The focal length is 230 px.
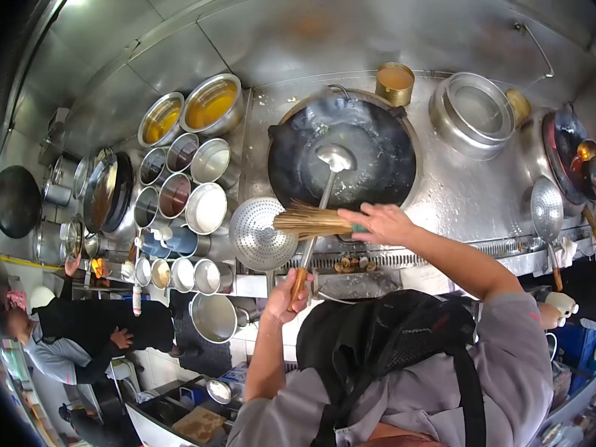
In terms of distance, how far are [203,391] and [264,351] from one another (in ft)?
4.967

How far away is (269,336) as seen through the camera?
1.568 feet

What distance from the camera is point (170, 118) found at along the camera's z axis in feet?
2.921

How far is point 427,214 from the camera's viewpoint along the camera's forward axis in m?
0.703

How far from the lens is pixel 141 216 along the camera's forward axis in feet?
2.841

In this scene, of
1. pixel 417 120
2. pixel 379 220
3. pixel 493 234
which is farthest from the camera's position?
pixel 417 120

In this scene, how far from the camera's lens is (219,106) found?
83.3 cm

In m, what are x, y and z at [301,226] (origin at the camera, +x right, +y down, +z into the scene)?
(0.009, 0.008, 0.564)

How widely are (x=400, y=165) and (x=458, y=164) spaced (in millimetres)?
301

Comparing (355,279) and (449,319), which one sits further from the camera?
(355,279)

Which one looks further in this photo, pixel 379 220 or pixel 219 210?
pixel 219 210

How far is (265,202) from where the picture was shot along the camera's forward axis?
2.474ft

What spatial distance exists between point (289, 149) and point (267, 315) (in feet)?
1.566

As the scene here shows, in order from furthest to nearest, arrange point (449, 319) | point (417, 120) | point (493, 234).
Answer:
point (417, 120) > point (493, 234) > point (449, 319)

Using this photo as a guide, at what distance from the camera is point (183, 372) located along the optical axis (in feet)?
5.043

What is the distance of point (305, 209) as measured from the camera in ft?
1.862

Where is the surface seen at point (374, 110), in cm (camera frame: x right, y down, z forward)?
(24.7, -37.0, 66.1)

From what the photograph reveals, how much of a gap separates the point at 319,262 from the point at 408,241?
39.9 cm

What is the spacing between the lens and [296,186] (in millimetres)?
678

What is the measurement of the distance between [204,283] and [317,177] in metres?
0.534

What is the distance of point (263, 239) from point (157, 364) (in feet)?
6.560

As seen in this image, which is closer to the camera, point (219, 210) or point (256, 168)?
point (219, 210)

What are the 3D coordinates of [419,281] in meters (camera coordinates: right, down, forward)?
(0.369, 0.182, 0.622)
